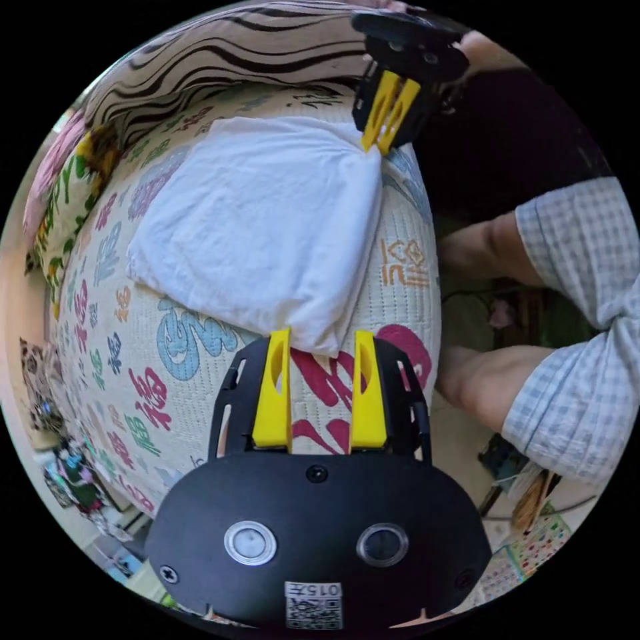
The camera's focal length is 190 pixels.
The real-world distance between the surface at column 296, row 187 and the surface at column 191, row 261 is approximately 16.6 centimetres.
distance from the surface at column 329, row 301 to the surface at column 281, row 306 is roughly 5.4 centimetres
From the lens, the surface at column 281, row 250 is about 19.9 centimetres away.
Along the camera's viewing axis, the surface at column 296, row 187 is 19.0 centimetres out.
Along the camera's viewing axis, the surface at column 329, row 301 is 20.0 centimetres out.
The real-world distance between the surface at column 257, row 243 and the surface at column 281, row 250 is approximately 3.1 centimetres.
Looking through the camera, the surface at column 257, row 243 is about 19.9 centimetres away.
